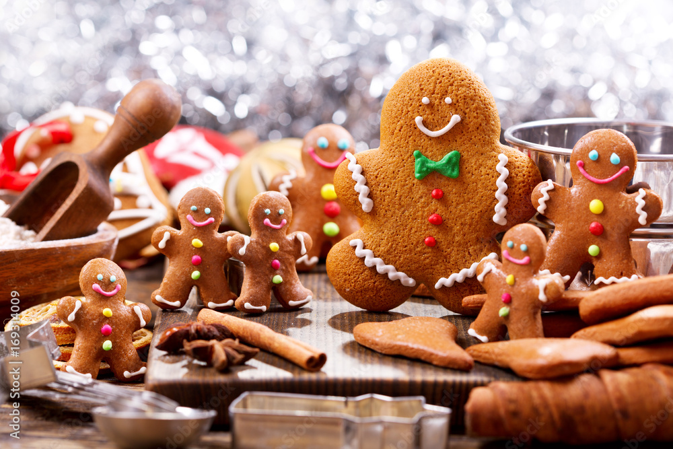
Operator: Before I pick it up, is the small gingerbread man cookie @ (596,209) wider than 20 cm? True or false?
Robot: False
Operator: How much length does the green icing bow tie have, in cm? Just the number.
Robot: 2.4
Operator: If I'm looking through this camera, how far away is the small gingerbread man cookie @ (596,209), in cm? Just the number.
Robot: 48.4
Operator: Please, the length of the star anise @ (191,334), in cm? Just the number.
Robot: 3.6
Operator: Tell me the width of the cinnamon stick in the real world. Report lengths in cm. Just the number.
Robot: 1.1
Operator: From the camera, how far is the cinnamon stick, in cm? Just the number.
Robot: 46.8
